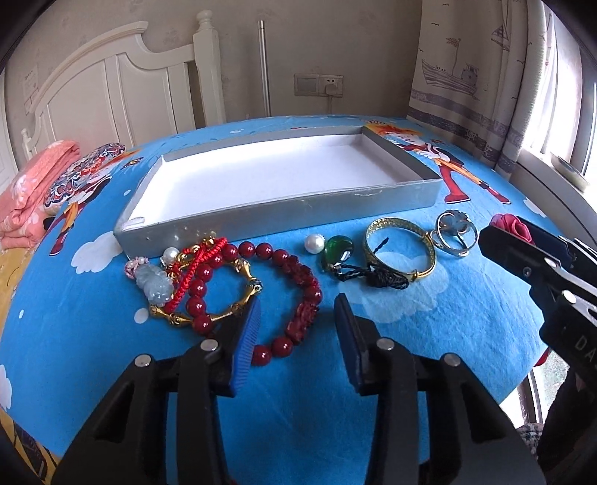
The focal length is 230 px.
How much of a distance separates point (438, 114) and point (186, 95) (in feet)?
2.775

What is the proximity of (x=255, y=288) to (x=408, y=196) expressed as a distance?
0.499 feet

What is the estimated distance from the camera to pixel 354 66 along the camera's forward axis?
0.635 meters

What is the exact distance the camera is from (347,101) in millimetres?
735

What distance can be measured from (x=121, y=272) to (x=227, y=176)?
15.6 cm

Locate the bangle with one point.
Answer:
[401, 246]

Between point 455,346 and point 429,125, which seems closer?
point 455,346

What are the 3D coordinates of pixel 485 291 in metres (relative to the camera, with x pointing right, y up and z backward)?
(0.144, -0.035, -0.131)

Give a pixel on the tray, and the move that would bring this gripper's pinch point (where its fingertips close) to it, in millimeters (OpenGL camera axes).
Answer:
(284, 220), offset (-10, 53, -42)

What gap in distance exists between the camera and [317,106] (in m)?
0.751

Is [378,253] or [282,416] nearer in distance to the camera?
[282,416]

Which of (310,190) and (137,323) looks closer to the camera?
(137,323)

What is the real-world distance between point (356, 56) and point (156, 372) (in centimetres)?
95.0

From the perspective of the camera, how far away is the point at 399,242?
172 millimetres

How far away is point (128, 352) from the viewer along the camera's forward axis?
0.344 feet

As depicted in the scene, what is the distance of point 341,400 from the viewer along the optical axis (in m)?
0.093

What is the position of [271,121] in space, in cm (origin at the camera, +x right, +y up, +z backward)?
(-5.7, 27.0, -44.9)

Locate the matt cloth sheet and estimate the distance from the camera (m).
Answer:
(410, 328), 0.118 m

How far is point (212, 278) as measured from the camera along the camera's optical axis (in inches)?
5.87

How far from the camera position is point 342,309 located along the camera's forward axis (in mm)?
103
